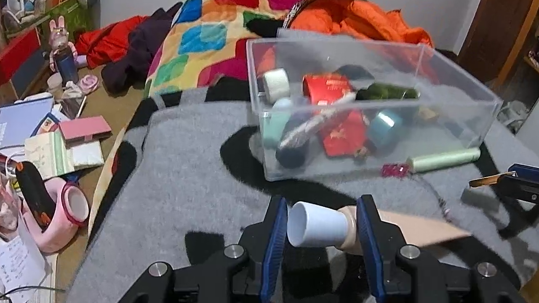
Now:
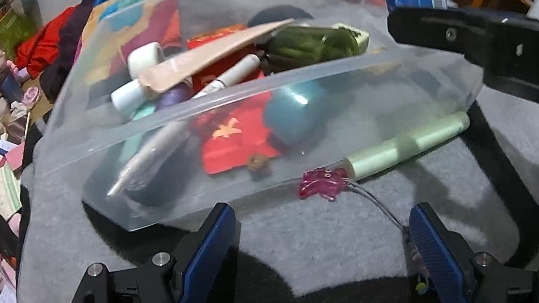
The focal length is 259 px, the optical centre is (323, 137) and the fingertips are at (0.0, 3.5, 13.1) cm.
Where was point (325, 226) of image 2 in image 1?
[397, 191]
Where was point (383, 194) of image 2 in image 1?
[429, 181]
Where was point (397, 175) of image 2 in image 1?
[435, 174]
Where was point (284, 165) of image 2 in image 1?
[372, 159]
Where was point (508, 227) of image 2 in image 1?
[501, 212]
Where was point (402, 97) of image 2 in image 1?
[438, 134]
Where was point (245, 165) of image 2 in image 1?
[352, 154]
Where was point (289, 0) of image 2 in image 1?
[360, 62]
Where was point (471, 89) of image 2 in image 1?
[481, 134]
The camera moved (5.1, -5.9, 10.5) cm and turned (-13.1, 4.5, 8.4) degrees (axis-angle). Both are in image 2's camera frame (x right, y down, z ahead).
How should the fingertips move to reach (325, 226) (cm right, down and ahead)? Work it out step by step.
Same point in image 1: (397, 191)
Lens distortion: small
With the camera's turn undone = (397, 191) rotated by (13.1, -4.5, -8.4) degrees = (377, 121)
Parallax in y = 121 − 226 = -105 px
Pixels from centre = 121 − 137 = -16 px
Depth = (focal length × move down − pixels from centre × move ahead) ÷ parallax = (259 × (-5.9) − (-16) × 10.5) ÷ (-105) = (-1528.1 − (-168)) ÷ (-105) = -1360.1 ÷ (-105) = 13.0 cm
Right of the camera = (x − centre x) × depth ÷ focal length = (325 − 323) × 13.0 ÷ 259 = 0.1 cm
Down from the camera = (y − centre y) × depth ÷ focal length = (226 − 137) × 13.0 ÷ 259 = 4.5 cm
From the fingertips = (right, down, depth) − fingertips = (0.1, 4.5, 13.0) − (0.0, 3.5, 13.1) = (0.1, 1.0, -0.1) cm
Between the fingers? maybe
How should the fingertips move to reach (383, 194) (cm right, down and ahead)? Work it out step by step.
Same point in image 1: (429, 181)
Lens distortion: small
With the camera's turn undone = (429, 181) rotated by (13.1, -4.5, -8.4) degrees = (406, 107)
Parallax in y = 107 − 194 = -87 px
Pixels from centre = 107 − 137 = -30 px
Depth = (focal length × move down − pixels from centre × move ahead) ÷ parallax = (259 × (-5.9) − (-30) × 10.5) ÷ (-87) = (-1528.1 − (-315)) ÷ (-87) = -1213.1 ÷ (-87) = 13.9 cm
Right of the camera ≈ 3.4 cm
Down from the camera ≈ 3.2 cm
From the fingertips = (right, down, depth) − fingertips = (3.4, 3.2, 13.9) − (0.0, 3.5, 13.1) = (3.4, -0.3, 0.8) cm
Between the fingers? maybe
